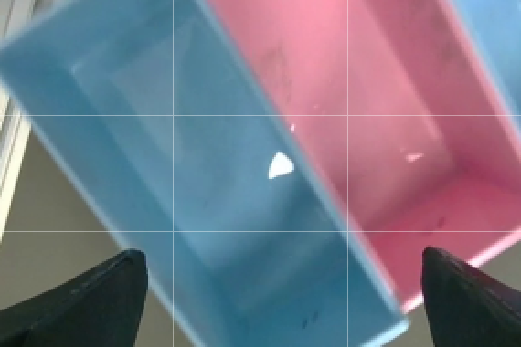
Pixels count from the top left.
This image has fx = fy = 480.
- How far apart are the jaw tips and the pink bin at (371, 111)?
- 4.8 inches
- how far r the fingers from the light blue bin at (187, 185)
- 4.2 inches
